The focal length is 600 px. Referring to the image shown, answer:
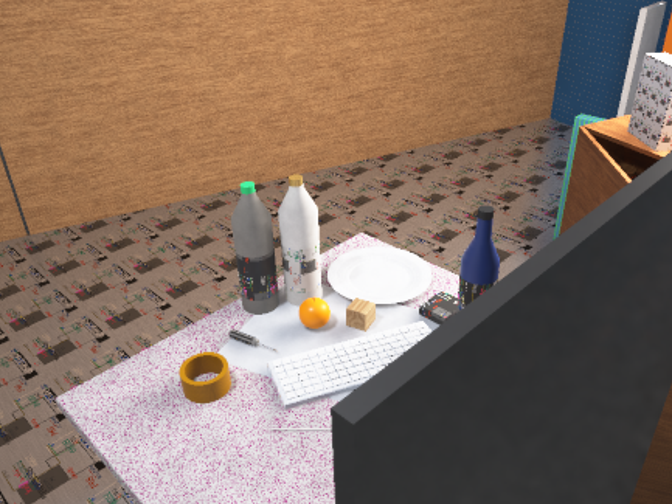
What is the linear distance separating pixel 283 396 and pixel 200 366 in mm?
191

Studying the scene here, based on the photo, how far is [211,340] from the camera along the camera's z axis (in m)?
1.322

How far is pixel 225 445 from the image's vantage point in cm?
107.0

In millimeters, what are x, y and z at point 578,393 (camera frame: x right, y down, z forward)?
(290, 170, 736)

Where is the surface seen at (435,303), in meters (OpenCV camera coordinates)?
(0.223, 0.117, 1.374)

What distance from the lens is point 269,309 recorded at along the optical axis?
1.398m

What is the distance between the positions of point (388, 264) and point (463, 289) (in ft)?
1.120

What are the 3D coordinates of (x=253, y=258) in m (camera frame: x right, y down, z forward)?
(-0.181, 0.015, 1.316)

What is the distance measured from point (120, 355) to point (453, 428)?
2.249 m

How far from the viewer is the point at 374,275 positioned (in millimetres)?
1517

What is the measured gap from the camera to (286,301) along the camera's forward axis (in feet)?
4.716

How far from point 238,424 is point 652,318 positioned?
712 millimetres

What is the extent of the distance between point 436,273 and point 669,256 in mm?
728

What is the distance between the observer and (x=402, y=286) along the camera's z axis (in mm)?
1473

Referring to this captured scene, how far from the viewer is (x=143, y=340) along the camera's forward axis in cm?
257.4

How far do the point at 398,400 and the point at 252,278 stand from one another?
3.168ft

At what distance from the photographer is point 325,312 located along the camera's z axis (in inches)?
51.85

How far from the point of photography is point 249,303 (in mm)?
1386
